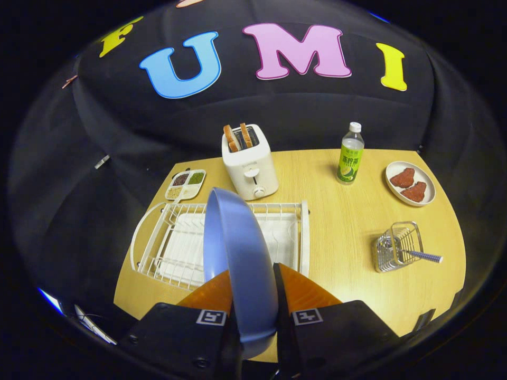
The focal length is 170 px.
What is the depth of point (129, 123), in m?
0.552
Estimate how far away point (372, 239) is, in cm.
35.0
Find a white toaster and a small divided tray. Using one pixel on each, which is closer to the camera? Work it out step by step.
White toaster: pixel (250, 163), depth: about 39.5 cm
Small divided tray: pixel (186, 185), depth: about 58.0 cm
Comparison: 39.5 < 58.0
Closer: white toaster
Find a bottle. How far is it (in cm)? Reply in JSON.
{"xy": [351, 154], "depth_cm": 38.9}
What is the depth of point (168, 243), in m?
0.442
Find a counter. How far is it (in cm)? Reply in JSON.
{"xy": [340, 221], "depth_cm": 40.3}
